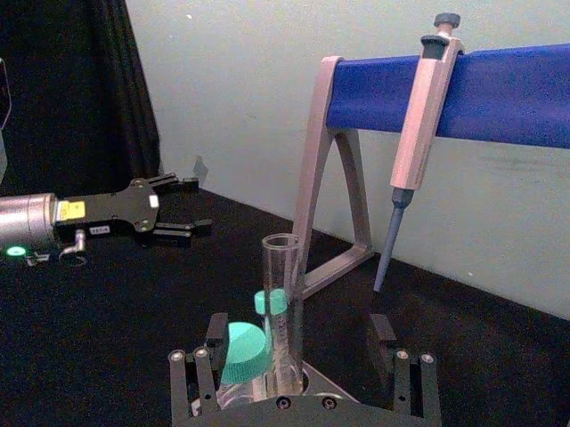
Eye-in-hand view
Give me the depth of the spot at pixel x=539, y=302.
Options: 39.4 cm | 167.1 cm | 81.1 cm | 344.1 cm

39.4 cm

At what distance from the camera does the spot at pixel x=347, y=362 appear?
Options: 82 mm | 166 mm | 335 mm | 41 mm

335 mm

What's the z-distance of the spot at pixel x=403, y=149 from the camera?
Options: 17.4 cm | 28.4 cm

28.4 cm

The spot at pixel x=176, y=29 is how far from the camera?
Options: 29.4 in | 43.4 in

29.4 in

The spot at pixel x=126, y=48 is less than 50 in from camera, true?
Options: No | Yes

Yes

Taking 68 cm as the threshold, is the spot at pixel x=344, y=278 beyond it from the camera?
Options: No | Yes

No

